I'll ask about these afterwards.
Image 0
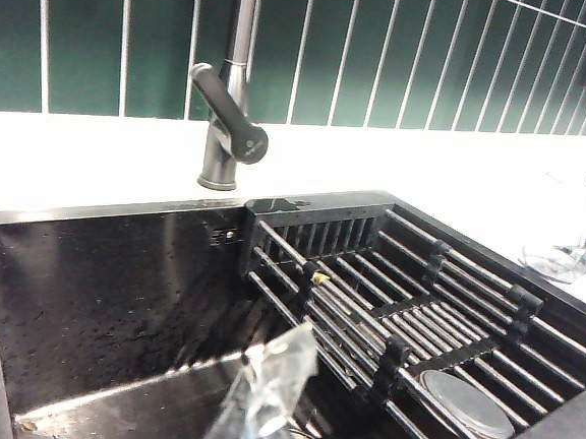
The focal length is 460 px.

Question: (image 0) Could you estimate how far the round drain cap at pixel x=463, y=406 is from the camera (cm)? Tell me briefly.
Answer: Somewhere near 35.1 centimeters.

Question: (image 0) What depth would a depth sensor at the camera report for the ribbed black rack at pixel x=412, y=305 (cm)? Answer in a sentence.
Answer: That's 51.2 centimeters.

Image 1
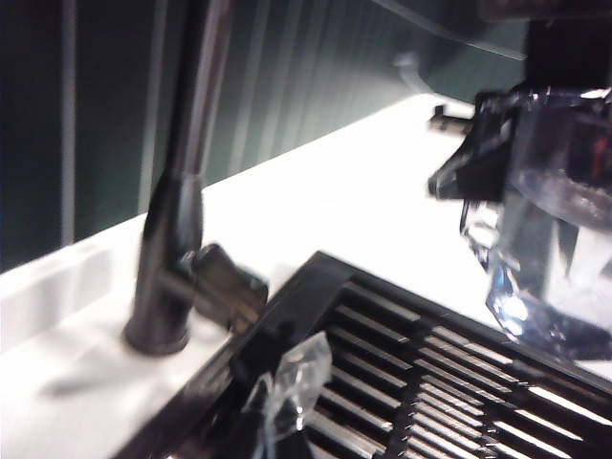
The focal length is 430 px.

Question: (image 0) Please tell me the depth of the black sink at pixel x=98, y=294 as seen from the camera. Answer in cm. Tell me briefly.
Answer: Maybe 44.3 centimeters.

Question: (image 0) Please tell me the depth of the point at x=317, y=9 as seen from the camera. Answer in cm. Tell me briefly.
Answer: Close to 60.7 centimeters.

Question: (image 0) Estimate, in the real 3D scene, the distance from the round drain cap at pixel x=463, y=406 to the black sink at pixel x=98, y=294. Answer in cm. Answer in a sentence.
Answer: I get 33.4 centimeters.

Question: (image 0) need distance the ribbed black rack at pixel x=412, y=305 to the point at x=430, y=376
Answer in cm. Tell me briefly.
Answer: Close to 13.4 centimeters.

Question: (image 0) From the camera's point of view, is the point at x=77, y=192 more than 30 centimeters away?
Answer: yes

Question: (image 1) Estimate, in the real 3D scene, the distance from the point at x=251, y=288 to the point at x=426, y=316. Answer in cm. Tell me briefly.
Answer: 27.1 centimeters or so.

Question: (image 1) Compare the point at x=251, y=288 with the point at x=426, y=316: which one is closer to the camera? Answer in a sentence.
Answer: The point at x=251, y=288 is closer.

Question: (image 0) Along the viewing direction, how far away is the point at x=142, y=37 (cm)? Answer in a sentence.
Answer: The depth is 50.4 centimeters.

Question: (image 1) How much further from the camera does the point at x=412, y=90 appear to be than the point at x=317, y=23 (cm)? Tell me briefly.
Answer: Approximately 88.9 centimeters.

